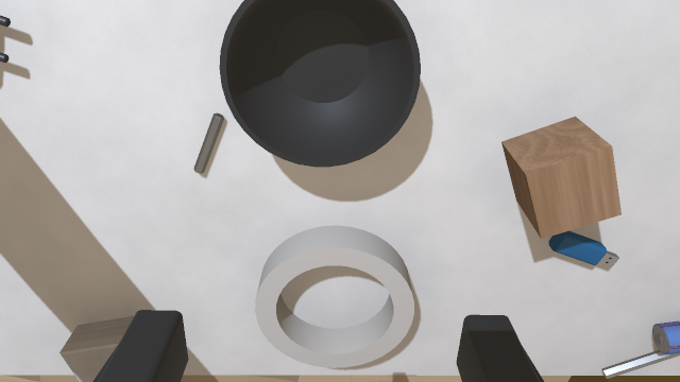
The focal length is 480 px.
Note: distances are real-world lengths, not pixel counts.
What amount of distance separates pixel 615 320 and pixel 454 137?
7.67 inches

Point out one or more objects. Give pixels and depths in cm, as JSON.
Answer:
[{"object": "bowl", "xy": [320, 76], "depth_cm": 25.8}, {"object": "plug", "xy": [582, 248], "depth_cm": 30.4}, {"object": "block", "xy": [563, 176], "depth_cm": 24.4}]

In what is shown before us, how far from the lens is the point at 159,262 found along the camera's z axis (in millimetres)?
323

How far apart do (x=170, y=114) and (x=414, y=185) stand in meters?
0.148

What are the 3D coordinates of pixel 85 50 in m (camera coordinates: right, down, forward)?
(-0.134, -0.074, 0.255)

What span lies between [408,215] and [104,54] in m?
0.196

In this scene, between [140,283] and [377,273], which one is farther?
[140,283]

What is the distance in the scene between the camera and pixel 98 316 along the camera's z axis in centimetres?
34.6

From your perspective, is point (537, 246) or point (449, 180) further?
point (537, 246)

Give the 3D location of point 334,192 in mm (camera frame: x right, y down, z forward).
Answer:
(-4, 1, 297)

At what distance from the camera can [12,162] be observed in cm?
28.7

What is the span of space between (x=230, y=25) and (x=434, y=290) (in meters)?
0.219

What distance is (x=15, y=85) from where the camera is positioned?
26.4 centimetres

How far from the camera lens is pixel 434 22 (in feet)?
0.816

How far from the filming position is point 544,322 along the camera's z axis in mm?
349

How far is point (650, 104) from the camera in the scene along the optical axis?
27.0 centimetres

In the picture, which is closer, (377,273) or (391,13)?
(391,13)

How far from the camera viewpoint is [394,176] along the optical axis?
292 mm
